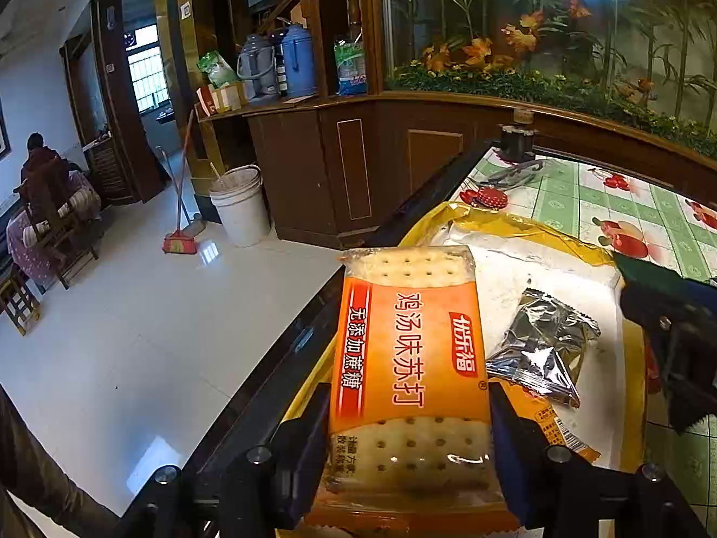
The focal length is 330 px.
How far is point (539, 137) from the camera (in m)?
1.044
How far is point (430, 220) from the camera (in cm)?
27.6
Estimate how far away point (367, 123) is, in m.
1.236
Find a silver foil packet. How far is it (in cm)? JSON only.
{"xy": [540, 353], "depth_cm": 19.6}
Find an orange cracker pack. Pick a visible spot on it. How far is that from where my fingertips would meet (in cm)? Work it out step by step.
Where the fingertips would meet: at (407, 390), depth ≈ 13.1 cm
Orange cracker pack: at (411, 458), depth ≈ 9.4 cm
Forward = object depth - fingertip depth = 9.4 - 13.1 = -3.7 cm
Right of the fingertips ≈ 0.1 cm
Down from the fingertips ≈ 1.2 cm
Distance = √(forward² + right² + down²) = √((-3.7)² + 0.1² + 1.2²) = 3.9 cm
